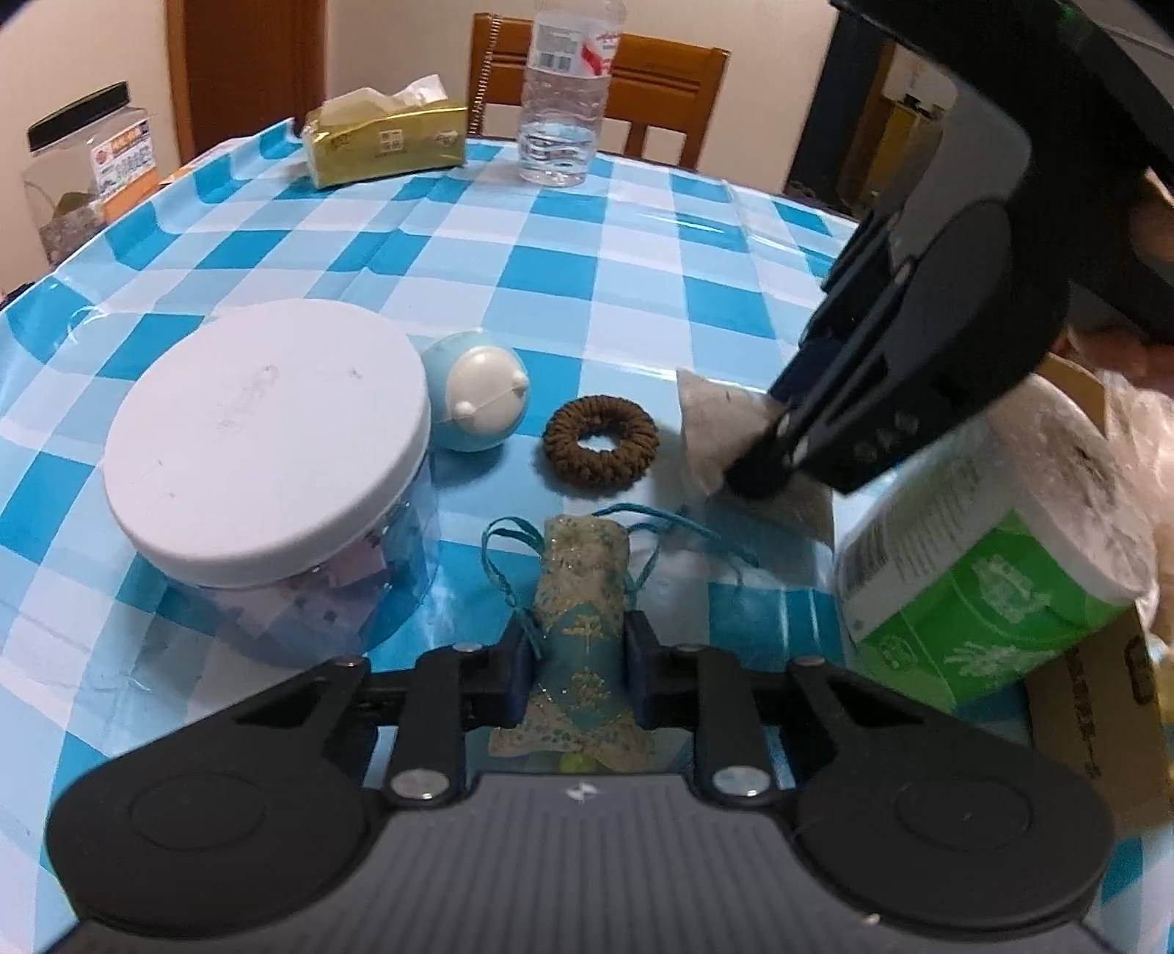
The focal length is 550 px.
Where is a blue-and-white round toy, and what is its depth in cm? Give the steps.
Position in the image: (481, 401)
Opposite edges: (471, 330), (485, 450)
Apparent size = √((485 - 471)² + (450 - 330)²) = 121 px
True size ≈ 4.3 cm
Distance = focal length × true size / apparent size = 550 × 4.3 / 121 = 19.5 cm
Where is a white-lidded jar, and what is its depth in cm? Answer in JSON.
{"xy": [268, 448], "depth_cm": 11.5}
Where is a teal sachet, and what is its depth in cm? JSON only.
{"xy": [584, 588], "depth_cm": 14.0}
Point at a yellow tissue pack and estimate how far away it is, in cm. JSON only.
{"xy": [386, 144], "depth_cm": 35.6}
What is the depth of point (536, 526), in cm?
19.7
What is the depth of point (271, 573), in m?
0.105
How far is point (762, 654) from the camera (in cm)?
17.6
